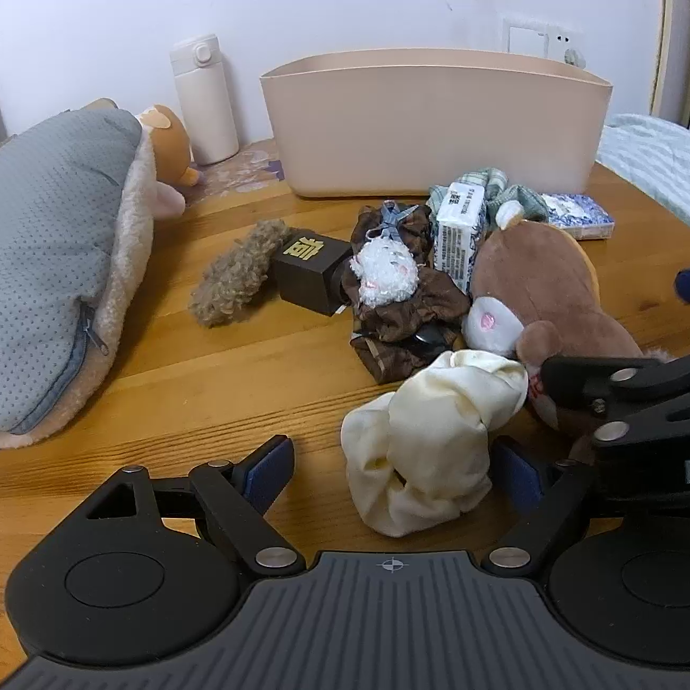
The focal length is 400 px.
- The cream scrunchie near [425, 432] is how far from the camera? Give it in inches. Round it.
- I'd estimate 5 inches.
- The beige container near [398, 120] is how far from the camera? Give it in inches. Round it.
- I'd estimate 10 inches.
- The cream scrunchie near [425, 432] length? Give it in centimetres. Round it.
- Best guess, 7 centimetres.
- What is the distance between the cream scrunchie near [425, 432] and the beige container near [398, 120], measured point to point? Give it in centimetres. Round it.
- Looks like 24 centimetres.
